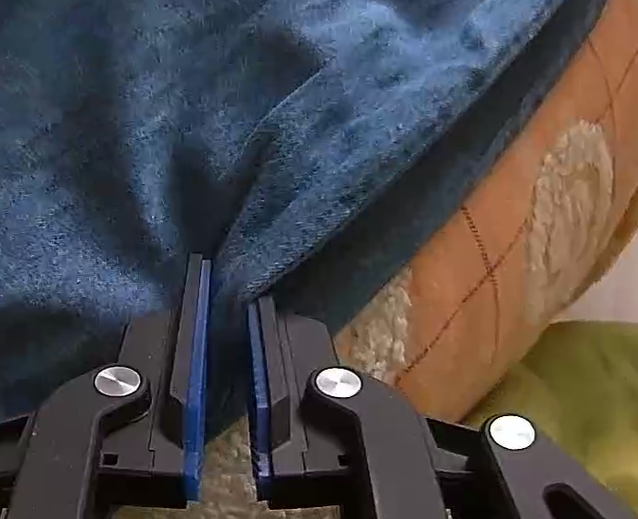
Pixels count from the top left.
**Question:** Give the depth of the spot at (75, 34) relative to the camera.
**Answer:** ~4.8 in

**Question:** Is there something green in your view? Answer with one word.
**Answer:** Yes

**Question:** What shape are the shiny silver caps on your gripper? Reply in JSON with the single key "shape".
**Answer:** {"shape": "round"}

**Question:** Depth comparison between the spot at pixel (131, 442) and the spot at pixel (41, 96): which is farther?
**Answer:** the spot at pixel (41, 96)

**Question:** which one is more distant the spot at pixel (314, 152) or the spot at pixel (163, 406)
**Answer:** the spot at pixel (314, 152)

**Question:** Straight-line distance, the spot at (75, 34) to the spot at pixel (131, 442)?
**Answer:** ~4.0 in

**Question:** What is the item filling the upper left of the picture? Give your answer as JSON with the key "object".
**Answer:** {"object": "blue velvety fabric"}

